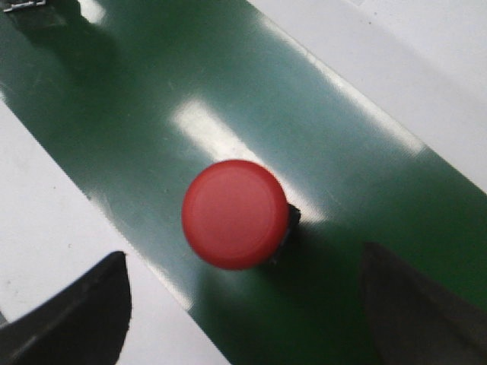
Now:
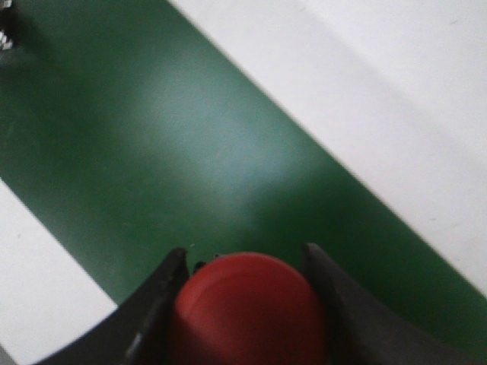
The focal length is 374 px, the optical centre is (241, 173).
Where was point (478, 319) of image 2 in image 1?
out of view
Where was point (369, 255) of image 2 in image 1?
[486, 265]
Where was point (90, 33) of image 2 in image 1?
[170, 29]
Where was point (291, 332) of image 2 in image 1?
moved
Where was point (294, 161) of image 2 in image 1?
[393, 158]
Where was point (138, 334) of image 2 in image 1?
on the gripper
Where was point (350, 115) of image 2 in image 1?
[432, 121]
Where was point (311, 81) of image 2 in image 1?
[388, 87]
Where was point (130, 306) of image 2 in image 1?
on the gripper
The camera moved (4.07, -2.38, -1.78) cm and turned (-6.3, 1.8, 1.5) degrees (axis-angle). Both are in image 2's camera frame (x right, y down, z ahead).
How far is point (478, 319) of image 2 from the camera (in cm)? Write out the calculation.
In image 1: out of view, so can't triangulate
Estimated depth ~ 19.2 cm
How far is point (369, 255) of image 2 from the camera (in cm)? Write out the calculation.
In image 1: (486, 265)
Lens distortion: small
Corrected for the turn = (486, 265) rotated by (6.3, -1.8, -1.5) degrees = (467, 215)
Shift in x = 467 - 369 = 98 px
Pixels from centre = 467 - 241 = 226 px
Depth = (focal length * move right - pixels from centre * move ahead) / shift = (374 * 4.07 - 226 * (-1.78)) / 98 = (1522.18 - (-402.28)) / 98 = 1924.46 / 98 = 19.6 cm
